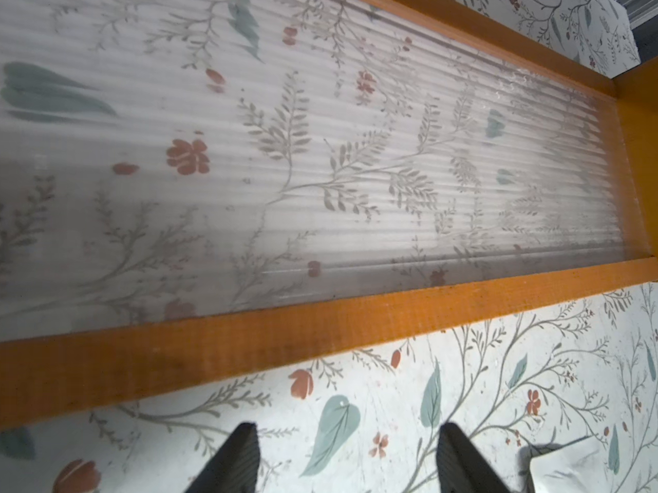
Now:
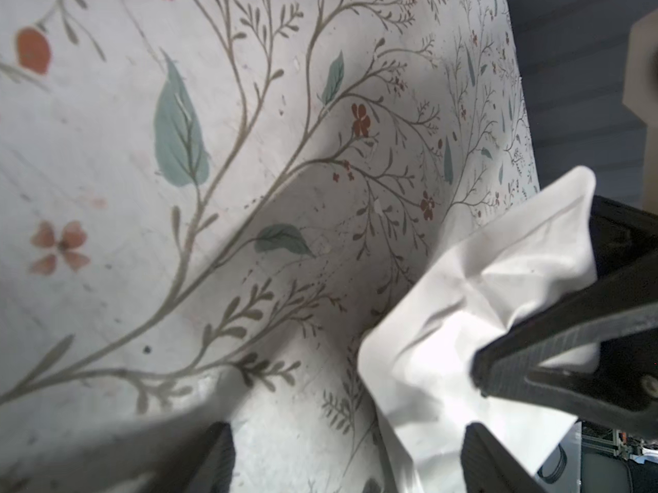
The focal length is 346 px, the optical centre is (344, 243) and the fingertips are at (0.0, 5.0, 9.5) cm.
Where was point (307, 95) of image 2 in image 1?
[499, 382]
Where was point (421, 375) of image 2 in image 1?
out of view
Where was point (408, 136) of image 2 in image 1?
[573, 419]
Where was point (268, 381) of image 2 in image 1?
out of view
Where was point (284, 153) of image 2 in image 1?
[478, 418]
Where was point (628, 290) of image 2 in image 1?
out of view
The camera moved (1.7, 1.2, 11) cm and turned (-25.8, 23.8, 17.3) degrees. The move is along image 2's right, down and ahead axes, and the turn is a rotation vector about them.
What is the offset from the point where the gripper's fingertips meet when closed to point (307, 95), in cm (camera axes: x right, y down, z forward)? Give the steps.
Same point in image 1: (499, 382)
Lens distortion: small, but non-square pixels can throw off triangulation
Depth ~ 13.4 cm
Right of the camera ~ -1.4 cm
Down from the camera ~ -5.4 cm
From the fingertips = (right, down, depth) - fingertips = (-1.4, -5.4, 13.4) - (0.0, 5.0, 9.5) = (-1.4, -10.4, 3.9) cm
If I closed now, would that point be between the fingertips? no
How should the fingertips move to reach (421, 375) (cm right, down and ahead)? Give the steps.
Same point in image 1: out of view, so can't triangulate
Depth ~ 10.4 cm
Right of the camera ~ 2.3 cm
Down from the camera ~ 3.7 cm
From the fingertips = (right, down, depth) - fingertips = (2.3, 3.7, 10.4) - (0.0, 5.0, 9.5) = (2.3, -1.3, 0.9) cm
If I closed now, would that point be between the fingertips? maybe
